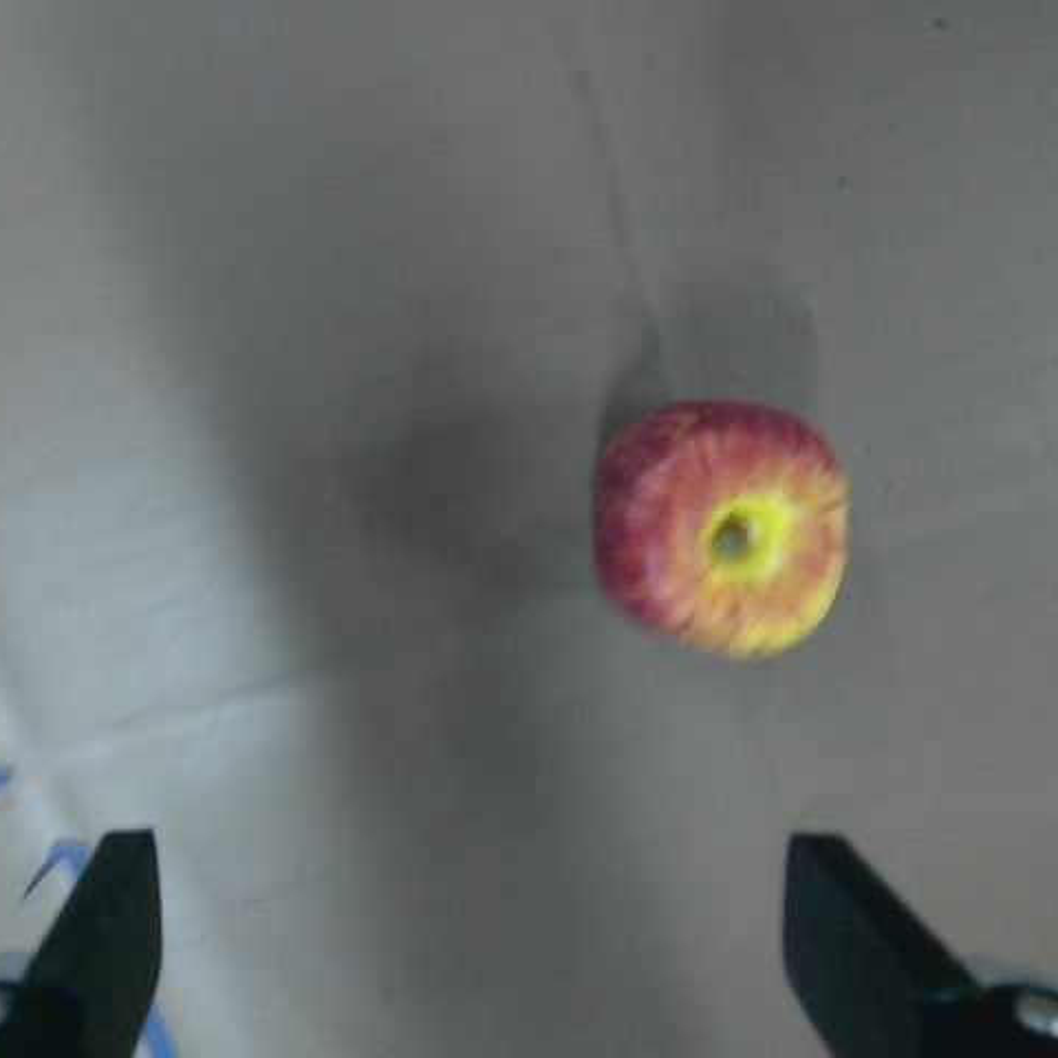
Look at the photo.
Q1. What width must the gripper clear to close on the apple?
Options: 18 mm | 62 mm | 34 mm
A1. 62 mm

